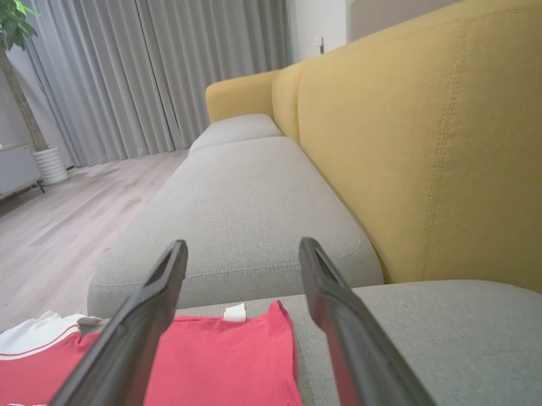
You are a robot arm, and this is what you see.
- nearer of the surface at (83, 20) and the jersey @ (228, 360): The jersey @ (228, 360).
- depth to the surface at (156, 135): 3.3 meters.
- range the jersey @ (228, 360) to the surface at (16, 39): 3.3 meters.
- farther item, the surface at (211, 52) vs the surface at (335, 162): The surface at (211, 52).
